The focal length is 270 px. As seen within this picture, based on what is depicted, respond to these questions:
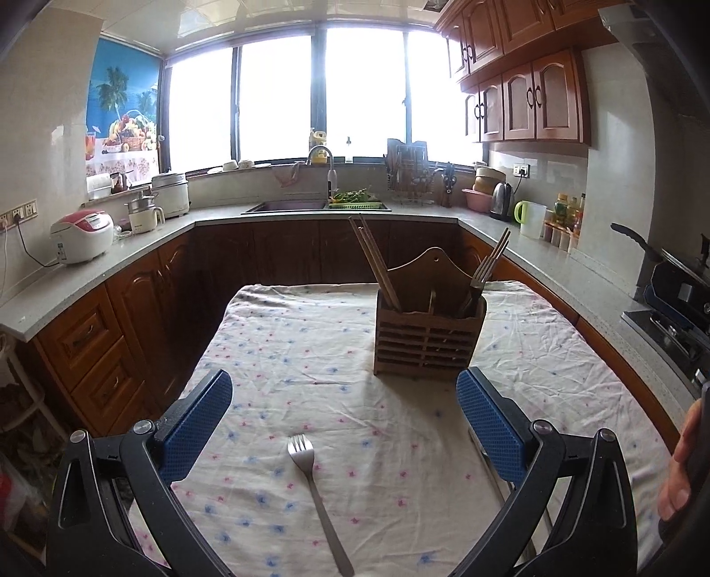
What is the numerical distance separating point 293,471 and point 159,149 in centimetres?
249.7

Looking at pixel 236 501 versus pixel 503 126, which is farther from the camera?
pixel 503 126

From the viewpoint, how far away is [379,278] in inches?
13.47

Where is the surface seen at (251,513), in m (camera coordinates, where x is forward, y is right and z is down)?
(0.201, -0.093, 0.228)

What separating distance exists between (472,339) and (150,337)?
1219mm

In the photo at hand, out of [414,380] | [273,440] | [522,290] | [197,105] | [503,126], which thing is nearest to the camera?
[273,440]

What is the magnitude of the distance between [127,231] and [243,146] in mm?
1117

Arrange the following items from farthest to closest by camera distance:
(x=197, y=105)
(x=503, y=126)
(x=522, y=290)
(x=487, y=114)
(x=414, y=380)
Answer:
(x=197, y=105) → (x=487, y=114) → (x=503, y=126) → (x=522, y=290) → (x=414, y=380)

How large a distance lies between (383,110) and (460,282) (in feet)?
6.21

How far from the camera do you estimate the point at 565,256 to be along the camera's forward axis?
798 mm

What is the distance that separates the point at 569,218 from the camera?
0.95 metres

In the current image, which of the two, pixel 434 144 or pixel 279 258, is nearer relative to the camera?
pixel 279 258

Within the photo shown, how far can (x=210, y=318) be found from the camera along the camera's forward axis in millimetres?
1598

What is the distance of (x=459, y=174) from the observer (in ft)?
5.46

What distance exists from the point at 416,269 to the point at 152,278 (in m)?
1.13

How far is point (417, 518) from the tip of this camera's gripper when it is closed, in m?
0.22

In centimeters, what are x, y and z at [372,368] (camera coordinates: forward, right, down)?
(41.7, 4.8, 12.0)

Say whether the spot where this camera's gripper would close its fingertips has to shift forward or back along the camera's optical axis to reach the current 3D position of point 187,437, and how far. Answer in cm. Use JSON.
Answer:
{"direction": "back", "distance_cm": 6.1}

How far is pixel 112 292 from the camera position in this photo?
2.458 ft

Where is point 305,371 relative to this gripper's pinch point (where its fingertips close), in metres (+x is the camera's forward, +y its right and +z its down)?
(0.278, -0.056, 0.089)

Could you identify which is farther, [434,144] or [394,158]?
[434,144]

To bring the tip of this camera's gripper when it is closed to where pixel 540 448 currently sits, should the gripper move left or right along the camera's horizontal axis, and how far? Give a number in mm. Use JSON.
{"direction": "right", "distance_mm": 57}

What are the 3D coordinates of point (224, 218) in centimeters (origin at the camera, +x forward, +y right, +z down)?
(133.5, -62.3, -38.9)

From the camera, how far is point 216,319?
1.62m

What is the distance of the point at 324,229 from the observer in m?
1.36

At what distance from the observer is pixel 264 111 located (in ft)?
5.66

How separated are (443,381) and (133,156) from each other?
2.28m
